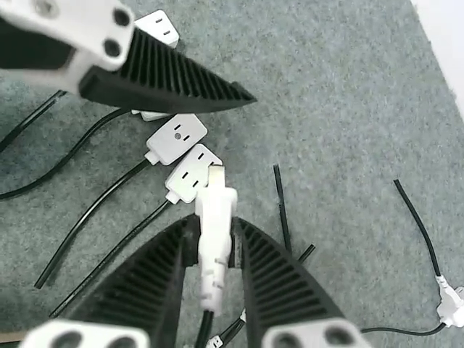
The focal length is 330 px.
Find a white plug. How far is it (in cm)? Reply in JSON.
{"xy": [450, 309], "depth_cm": 39.2}
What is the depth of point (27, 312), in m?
0.26
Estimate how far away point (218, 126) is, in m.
0.32
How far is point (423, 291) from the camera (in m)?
0.39
